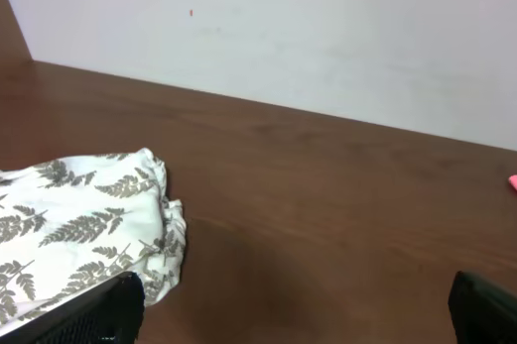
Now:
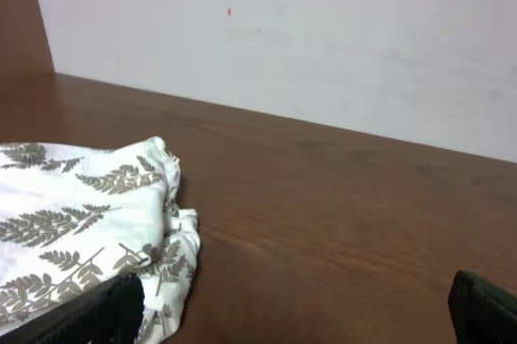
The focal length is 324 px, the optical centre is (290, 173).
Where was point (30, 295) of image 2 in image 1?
[94, 274]
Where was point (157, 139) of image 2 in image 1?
[146, 149]
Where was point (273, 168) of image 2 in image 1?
[235, 154]
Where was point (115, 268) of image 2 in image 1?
[140, 255]
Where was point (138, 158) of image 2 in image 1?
[135, 169]
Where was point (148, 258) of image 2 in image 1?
[157, 248]
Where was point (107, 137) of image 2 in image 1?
[99, 132]
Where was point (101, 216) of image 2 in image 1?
[121, 219]
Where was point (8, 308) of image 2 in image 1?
[85, 281]
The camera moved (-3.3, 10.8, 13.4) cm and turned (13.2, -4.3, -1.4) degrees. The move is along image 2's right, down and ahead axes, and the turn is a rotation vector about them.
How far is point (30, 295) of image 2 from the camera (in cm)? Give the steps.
Same point in image 1: (94, 274)
Lens distortion: small
Corrected for the turn = (94, 274) rotated by (-13.2, 4.3, 1.4) degrees = (105, 352)
Shift in x = 105 − 30 = 75 px
Pixels from centre = 105 − 290 = -185 px
Depth = (focal length × move right − pixels from centre × move ahead) ÷ shift = (324 × (-3.3) − (-185) × 13.4) ÷ 75 = (-1069.2 − (-2479)) ÷ 75 = 1409.8 ÷ 75 = 18.8 cm
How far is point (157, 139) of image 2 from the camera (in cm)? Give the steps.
Same point in image 1: (146, 149)
Lens distortion: small
Corrected for the turn = (146, 149) rotated by (-13.2, 4.3, 1.4) degrees = (173, 221)
Shift in y = 221 − 139 = 82 px
Pixels from centre = 221 − 173 = 48 px
Depth = (focal length × move down − pixels from centre × move ahead) ÷ shift = (324 × 10.8 − 48 × 13.4) ÷ 82 = (3499.2 − 643.2) ÷ 82 = 2856 ÷ 82 = 34.8 cm
